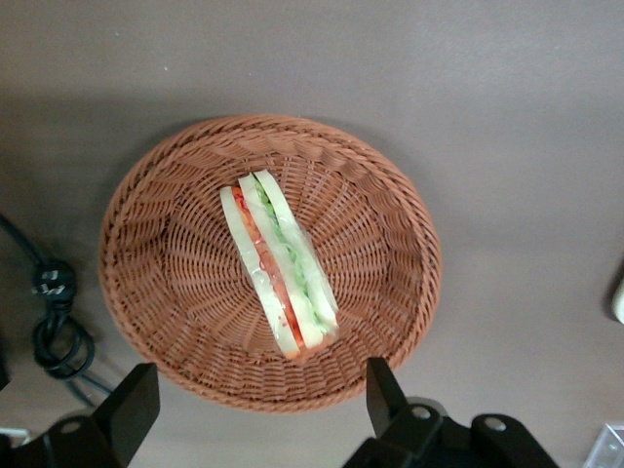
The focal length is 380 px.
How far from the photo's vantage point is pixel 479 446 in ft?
0.316

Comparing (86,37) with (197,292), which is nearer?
(86,37)

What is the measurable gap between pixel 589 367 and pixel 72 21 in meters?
0.618

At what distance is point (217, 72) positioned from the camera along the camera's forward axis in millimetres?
306

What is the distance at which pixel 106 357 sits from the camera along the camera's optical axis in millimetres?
428

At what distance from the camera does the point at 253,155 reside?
32.2cm

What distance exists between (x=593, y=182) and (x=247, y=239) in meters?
0.319

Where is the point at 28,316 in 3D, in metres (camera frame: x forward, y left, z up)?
(0.404, 0.308, -0.083)

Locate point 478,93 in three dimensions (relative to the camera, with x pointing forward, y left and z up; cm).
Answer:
(31.4, -13.7, 12.2)

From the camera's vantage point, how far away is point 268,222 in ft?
0.960

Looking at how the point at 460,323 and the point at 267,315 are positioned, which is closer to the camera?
the point at 267,315

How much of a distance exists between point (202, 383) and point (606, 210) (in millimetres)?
428

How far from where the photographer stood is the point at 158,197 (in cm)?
31.9

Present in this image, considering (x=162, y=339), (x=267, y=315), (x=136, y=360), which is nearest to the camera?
(x=267, y=315)

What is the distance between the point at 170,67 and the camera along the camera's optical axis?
30.4 centimetres

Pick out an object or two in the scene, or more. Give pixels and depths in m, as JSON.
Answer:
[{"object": "basket", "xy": [379, 210], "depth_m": 0.336}, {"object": "sandwich", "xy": [280, 261], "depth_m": 0.281}]

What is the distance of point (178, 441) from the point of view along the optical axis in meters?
0.488

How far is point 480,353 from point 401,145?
0.856 feet
